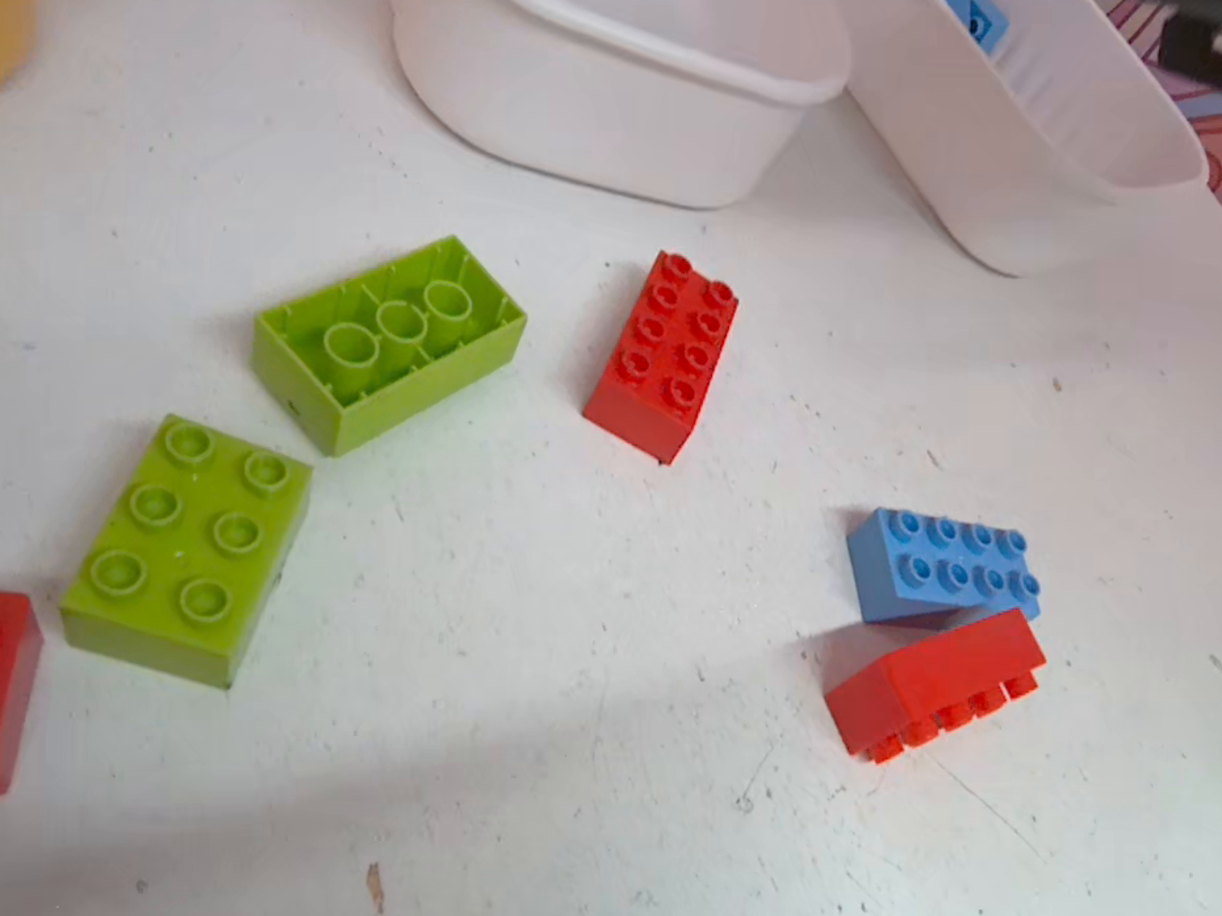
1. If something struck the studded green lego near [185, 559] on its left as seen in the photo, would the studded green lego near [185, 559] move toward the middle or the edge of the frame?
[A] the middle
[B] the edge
[A] the middle
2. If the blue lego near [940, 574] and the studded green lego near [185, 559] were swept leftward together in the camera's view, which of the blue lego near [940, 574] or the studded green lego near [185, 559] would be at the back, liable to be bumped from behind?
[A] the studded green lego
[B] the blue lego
[B] the blue lego
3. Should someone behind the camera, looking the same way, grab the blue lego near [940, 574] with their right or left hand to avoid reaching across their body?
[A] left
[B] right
[B] right
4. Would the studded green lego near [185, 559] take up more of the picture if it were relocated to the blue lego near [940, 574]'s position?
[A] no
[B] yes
[A] no
